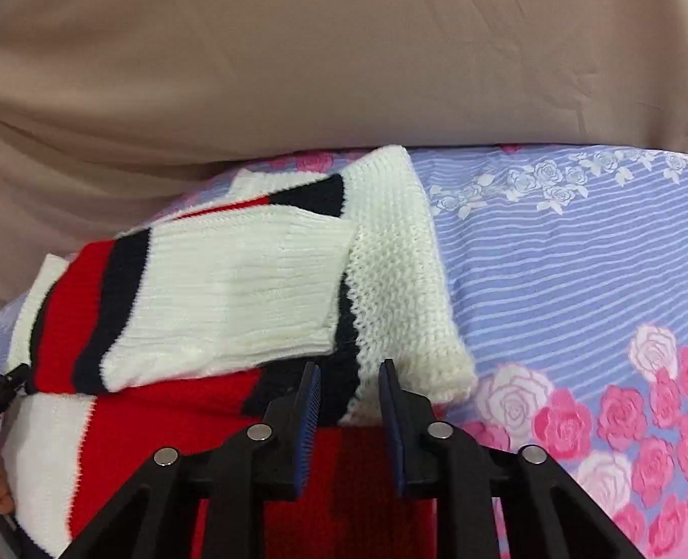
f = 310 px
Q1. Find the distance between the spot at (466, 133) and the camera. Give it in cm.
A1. 24 cm

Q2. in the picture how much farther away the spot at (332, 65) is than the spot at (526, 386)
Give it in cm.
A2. 6 cm

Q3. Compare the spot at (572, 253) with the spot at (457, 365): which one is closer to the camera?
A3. the spot at (457, 365)

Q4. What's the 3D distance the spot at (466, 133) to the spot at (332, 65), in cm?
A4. 13 cm

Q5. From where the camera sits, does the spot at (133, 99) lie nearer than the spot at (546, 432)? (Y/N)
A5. N

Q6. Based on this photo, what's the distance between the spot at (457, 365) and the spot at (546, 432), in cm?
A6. 6 cm

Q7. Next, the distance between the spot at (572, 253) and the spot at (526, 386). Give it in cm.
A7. 10 cm

